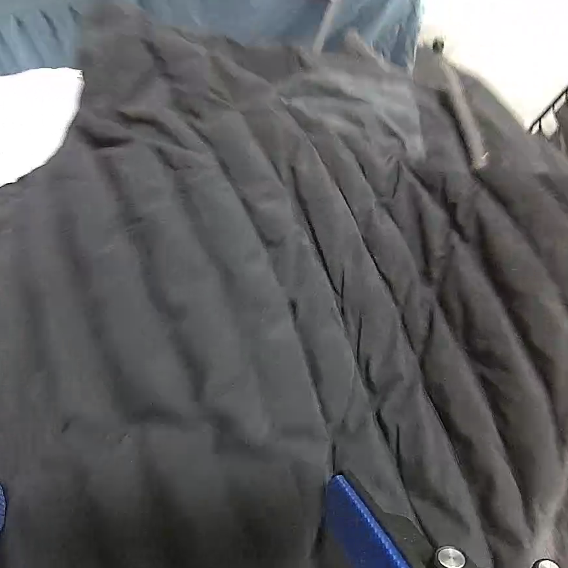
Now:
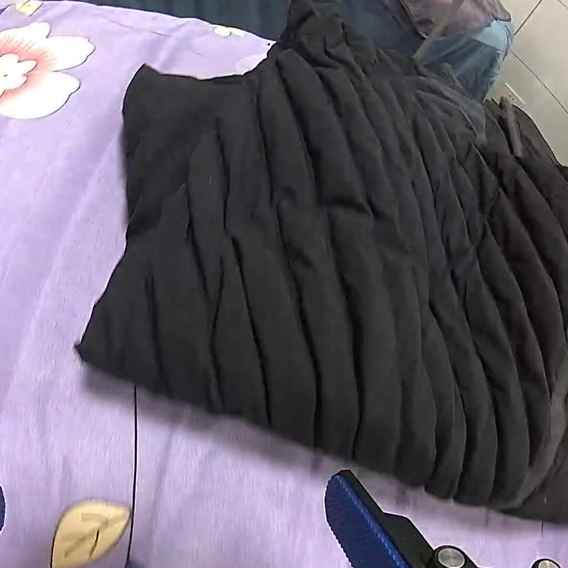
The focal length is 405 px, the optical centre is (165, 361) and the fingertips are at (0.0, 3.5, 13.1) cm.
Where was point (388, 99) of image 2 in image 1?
[238, 153]
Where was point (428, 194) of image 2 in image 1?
[325, 302]
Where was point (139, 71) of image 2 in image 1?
out of view
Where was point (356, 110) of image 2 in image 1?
[166, 212]
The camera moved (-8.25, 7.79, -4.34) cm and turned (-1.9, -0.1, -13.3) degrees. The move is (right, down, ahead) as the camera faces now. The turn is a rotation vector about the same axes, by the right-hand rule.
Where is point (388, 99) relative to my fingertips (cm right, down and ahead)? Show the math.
Same point in image 1: (238, 153)
Lens distortion: too large to triangulate
Estimated depth ≈ 16.2 cm
Right of the camera ≈ 12.2 cm
Down from the camera ≈ -14.4 cm
Offset = (right, down, depth) - fingertips = (12.2, -14.4, 16.2) - (0.0, 3.5, 13.1) = (12.2, -17.9, 3.1) cm
Between the fingers? no
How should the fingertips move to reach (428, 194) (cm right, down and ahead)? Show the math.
Same point in image 1: (325, 302)
Lens distortion: too large to triangulate
Estimated depth ≈ 16.5 cm
Right of the camera ≈ 13.7 cm
Down from the camera ≈ -8.8 cm
Offset = (right, down, depth) - fingertips = (13.7, -8.8, 16.5) - (0.0, 3.5, 13.1) = (13.7, -12.3, 3.4) cm
Between the fingers? no
